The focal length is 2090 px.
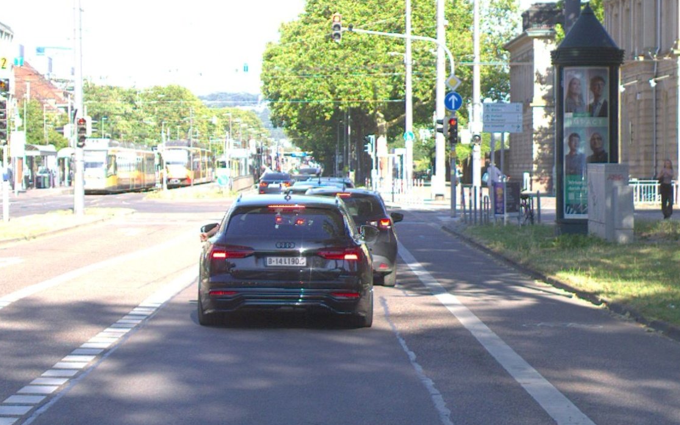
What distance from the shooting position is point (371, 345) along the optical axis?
2007 centimetres

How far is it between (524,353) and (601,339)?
1.92 m

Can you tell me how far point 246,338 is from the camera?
811 inches

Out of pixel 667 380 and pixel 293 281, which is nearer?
pixel 667 380

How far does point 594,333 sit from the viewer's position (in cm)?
2219

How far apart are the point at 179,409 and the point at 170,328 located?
7663 millimetres

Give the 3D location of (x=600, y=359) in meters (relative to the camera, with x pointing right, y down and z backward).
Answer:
(2.37, 1.33, -18.91)

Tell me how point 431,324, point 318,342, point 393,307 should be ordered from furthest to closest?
point 393,307, point 431,324, point 318,342

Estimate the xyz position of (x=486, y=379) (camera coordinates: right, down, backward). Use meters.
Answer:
(1.19, 1.34, -16.89)

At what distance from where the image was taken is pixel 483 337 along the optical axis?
2133 cm

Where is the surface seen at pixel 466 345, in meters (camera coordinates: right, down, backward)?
(1.23, 1.28, -20.23)

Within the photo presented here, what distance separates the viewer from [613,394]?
15865 mm

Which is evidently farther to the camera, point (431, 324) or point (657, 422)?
point (431, 324)

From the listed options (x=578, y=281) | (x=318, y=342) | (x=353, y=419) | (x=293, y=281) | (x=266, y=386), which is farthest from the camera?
(x=578, y=281)

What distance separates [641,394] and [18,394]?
15.3 ft

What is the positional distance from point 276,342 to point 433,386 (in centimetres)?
429

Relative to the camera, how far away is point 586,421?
1401 centimetres

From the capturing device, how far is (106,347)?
64.1ft

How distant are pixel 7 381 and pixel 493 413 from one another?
403 cm

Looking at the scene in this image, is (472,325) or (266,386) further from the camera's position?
(472,325)

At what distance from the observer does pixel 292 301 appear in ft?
71.3

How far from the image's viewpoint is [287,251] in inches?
859

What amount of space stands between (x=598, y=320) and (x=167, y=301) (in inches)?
219
